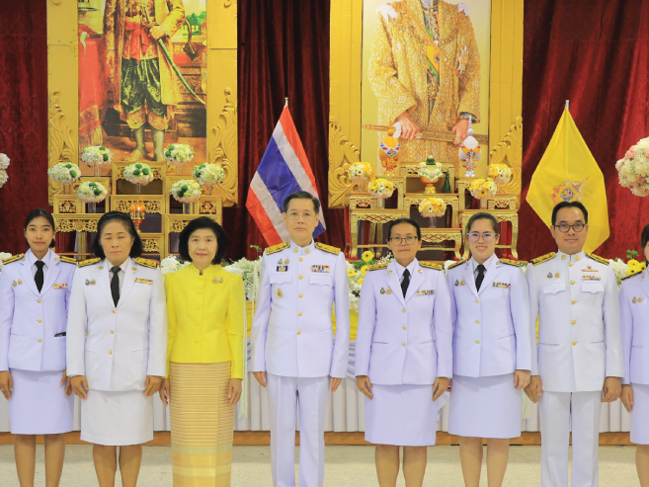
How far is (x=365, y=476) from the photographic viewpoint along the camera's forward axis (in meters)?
4.88

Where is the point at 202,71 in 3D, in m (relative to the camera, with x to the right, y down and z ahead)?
(-1.07, -1.52, 8.08)

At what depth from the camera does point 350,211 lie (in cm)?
779

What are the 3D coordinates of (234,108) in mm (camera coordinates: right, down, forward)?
(-795, -1195, 8105)

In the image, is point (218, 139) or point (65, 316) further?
point (218, 139)

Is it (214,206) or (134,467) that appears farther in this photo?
(214,206)

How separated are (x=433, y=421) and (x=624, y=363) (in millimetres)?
857

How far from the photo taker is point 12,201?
9.12m

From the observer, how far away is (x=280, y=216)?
705 centimetres

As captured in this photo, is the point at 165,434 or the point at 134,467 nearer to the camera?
the point at 134,467

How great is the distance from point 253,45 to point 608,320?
6009 millimetres

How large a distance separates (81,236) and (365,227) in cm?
236

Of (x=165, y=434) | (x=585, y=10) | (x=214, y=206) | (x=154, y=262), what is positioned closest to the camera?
(x=154, y=262)

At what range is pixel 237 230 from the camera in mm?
9405

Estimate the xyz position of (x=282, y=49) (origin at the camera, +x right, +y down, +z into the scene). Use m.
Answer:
(-0.43, -1.94, 9.24)

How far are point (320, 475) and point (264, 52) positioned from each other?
6.05 meters

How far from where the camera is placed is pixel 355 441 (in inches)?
218

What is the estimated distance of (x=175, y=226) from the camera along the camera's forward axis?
7607 millimetres

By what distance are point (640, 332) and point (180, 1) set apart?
5.44 meters

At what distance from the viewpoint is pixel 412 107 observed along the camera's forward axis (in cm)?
814

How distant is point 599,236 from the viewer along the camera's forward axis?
766 centimetres

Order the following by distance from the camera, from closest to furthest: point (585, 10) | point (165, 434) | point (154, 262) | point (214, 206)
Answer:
point (154, 262) → point (165, 434) → point (214, 206) → point (585, 10)

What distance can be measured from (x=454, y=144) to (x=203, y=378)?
4896 mm
